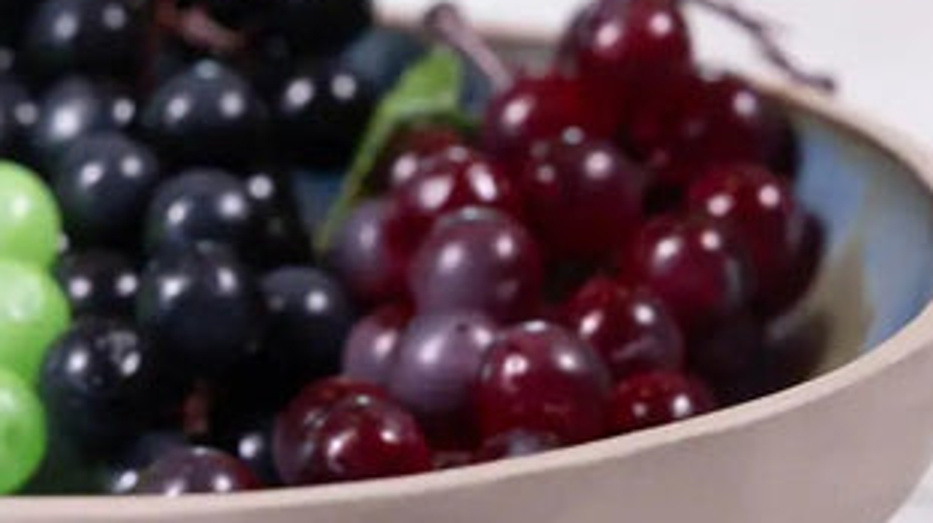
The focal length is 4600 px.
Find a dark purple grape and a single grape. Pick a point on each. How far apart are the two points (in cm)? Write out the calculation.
Dark purple grape: at (106, 190), depth ≈ 64.5 cm
Single grape: at (230, 214), depth ≈ 63.2 cm
Difference in the image plane ≈ 1.8 cm
Depth difference = 64.5 - 63.2 = 1.3 cm
Straight-line distance = sqrt(difference in the image plane^2 + depth difference^2) = sqrt(1.8^2 + 1.3^2) = 2.2 cm
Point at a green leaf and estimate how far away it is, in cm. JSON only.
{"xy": [395, 118], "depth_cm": 67.7}
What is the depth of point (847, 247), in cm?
66.2
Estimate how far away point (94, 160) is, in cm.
64.7
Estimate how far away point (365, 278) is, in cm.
64.6
